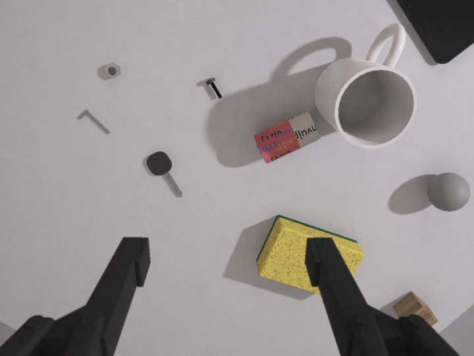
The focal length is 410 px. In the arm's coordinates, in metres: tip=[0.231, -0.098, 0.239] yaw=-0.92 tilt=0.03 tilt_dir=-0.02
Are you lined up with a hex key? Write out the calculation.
Hex key: pixel (95, 119)
Spot straight below the gripper: (224, 108)
Gap right in the image ≈ -0.135 m
Gap up in the image ≈ -0.012 m
Image right, in the arm's axes = (cos(yaw), sin(yaw)) = (cos(-0.92), sin(-0.92)) = (0.606, -0.796)
Image up, in the arm's axes = (-sin(yaw), cos(yaw)) = (0.796, 0.606)
Move = gap right · image right + gap up · image up = -0.135 · (0.606, -0.796) + (-0.012) · (0.796, 0.606) = (-0.091, 0.100) m
New position = tip + move = (0.231, -0.098) + (-0.091, 0.100) = (0.140, 0.002) m
Length of the move = √((-0.091)² + 0.100²) = 0.135 m
Lined up (within 0.02 m)? 0.135 ≥ 0.02, so no
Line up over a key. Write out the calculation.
Key: pixel (162, 168)
Spot straight below the gripper: (224, 108)
Gap right in the image ≈ -0.067 m
Gap up in the image ≈ -0.066 m
Image right, in the arm's axes = (cos(yaw), sin(yaw)) = (cos(-0.92), sin(-0.92)) = (0.606, -0.796)
Image up, in the arm's axes = (-sin(yaw), cos(yaw)) = (0.796, 0.606)
Move = gap right · image right + gap up · image up = -0.067 · (0.606, -0.796) + (-0.066) · (0.796, 0.606) = (-0.093, 0.013) m
New position = tip + move = (0.231, -0.098) + (-0.093, 0.013) = (0.138, -0.085) m
Length of the move = √((-0.093)² + 0.013²) = 0.094 m
Already lined up (within 0.02 m)? 0.094 ≥ 0.02, so no
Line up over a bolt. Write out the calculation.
Bolt: pixel (214, 87)
Spot straight below the gripper: (224, 108)
Gap right in the image ≈ -0.010 m
Gap up in the image ≈ 0.023 m
Image right, in the arm's axes = (cos(yaw), sin(yaw)) = (cos(-0.92), sin(-0.92)) = (0.606, -0.796)
Image up, in the arm's axes = (-sin(yaw), cos(yaw)) = (0.796, 0.606)
Move = gap right · image right + gap up · image up = -0.010 · (0.606, -0.796) + 0.023 · (0.796, 0.606) = (0.012, 0.022) m
New position = tip + move = (0.231, -0.098) + (0.012, 0.022) = (0.243, -0.076) m
Length of the move = √(0.012² + 0.022²) = 0.025 m
Already lined up (within 0.02 m)? 0.025 ≥ 0.02, so no
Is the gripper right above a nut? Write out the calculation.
Nut: pixel (110, 73)
Spot straight below the gripper: (224, 108)
Gap right in the image ≈ -0.114 m
Gap up in the image ≈ 0.035 m
Image right, in the arm's axes = (cos(yaw), sin(yaw)) = (cos(-0.92), sin(-0.92)) = (0.606, -0.796)
Image up, in the arm's axes = (-sin(yaw), cos(yaw)) = (0.796, 0.606)
Move = gap right · image right + gap up · image up = -0.114 · (0.606, -0.796) + 0.035 · (0.796, 0.606) = (-0.041, 0.112) m
New position = tip + move = (0.231, -0.098) + (-0.041, 0.112) = (0.190, 0.014) m
Length of the move = √((-0.041)² + 0.112²) = 0.119 m
Lined up (within 0.02 m)? 0.119 ≥ 0.02, so no
